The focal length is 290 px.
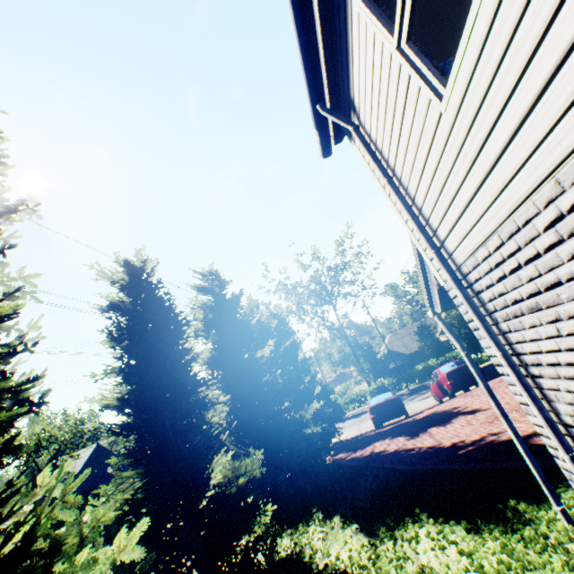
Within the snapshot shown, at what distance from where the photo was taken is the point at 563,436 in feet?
9.00

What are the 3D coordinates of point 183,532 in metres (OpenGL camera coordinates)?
(-2.25, -5.32, -6.23)

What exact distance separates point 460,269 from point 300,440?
386 inches

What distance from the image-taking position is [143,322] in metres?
7.58

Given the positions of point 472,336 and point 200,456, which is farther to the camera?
point 472,336

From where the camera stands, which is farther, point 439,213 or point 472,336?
point 472,336

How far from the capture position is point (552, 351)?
2.41m

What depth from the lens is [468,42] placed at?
183cm

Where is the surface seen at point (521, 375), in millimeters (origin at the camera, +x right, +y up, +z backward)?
(2402, -905, -2939)

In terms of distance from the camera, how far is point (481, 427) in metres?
8.08

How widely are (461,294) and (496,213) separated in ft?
4.07

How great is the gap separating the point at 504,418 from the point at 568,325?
2928 mm

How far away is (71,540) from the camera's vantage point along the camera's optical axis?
152 inches

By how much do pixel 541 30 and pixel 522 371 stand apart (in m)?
2.94

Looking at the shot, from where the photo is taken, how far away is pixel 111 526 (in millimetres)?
5668

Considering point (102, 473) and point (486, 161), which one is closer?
point (486, 161)

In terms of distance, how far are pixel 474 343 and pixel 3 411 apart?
2829cm

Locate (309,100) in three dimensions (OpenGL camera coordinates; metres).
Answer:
(0.36, 2.90, -4.46)

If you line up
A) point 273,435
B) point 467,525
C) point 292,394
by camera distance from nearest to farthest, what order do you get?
point 467,525
point 273,435
point 292,394

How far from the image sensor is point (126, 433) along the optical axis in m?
6.58

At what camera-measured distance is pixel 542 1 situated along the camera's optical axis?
4.43 feet

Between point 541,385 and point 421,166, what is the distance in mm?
2482

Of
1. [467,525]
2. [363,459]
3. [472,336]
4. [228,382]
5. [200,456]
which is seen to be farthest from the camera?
[472,336]
